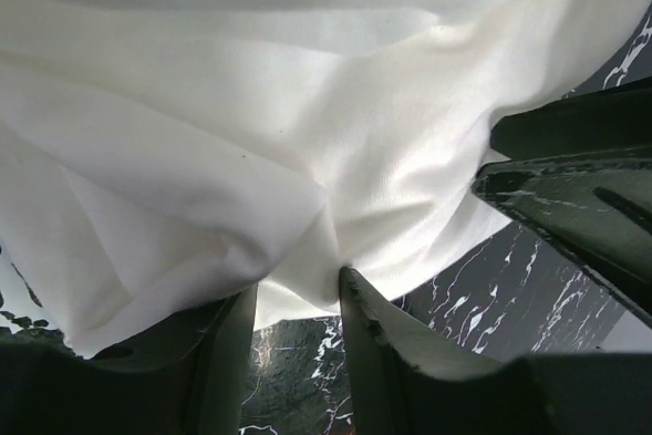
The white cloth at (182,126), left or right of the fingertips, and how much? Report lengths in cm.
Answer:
left 2.8 centimetres
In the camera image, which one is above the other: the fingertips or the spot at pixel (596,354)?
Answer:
the fingertips
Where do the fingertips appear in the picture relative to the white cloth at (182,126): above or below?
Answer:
below
